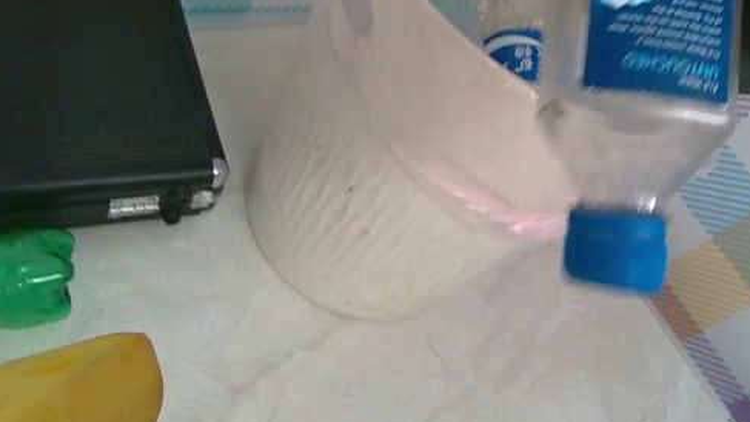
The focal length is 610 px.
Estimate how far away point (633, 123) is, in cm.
16.4
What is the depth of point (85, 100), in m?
0.426
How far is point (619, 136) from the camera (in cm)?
16.7
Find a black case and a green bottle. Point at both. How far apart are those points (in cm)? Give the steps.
Black case: at (93, 123), depth: about 41.8 cm
Green bottle: at (22, 270), depth: about 35.2 cm
Offset in the image plane: about 8.8 cm
Depth offset = 41.8 - 35.2 = 6.6 cm
Straight-line distance = sqrt(offset in the image plane^2 + depth offset^2) = sqrt(8.8^2 + 6.6^2) = 11.0 cm
